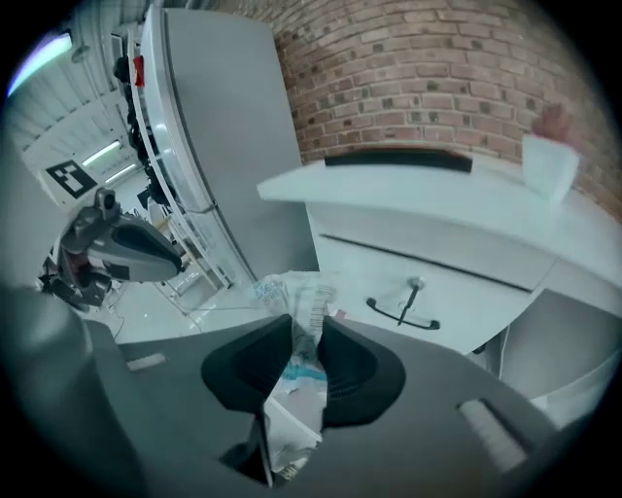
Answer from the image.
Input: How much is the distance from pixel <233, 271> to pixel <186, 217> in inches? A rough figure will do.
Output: 21 inches
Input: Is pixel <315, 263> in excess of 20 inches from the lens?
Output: Yep
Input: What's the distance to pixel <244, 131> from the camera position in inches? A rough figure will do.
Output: 17 inches
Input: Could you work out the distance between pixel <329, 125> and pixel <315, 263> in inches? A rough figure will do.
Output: 33 inches
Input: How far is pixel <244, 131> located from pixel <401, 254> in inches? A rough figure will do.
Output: 25 inches
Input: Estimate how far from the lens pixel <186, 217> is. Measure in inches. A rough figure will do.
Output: 30 inches
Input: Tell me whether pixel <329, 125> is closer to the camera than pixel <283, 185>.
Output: Nope
